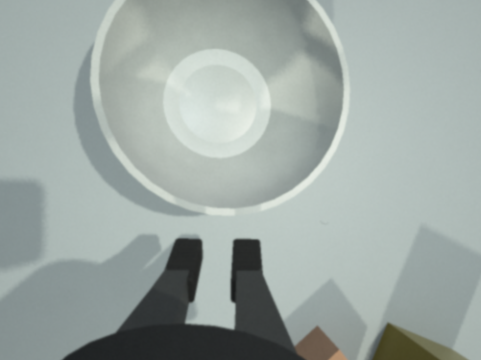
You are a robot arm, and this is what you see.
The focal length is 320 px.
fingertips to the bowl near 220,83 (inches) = 3.6
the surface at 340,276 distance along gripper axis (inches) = 2.0
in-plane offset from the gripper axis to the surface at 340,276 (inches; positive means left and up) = -2.7, -2.2
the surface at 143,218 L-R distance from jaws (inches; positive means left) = 1.7
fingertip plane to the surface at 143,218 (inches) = 1.7
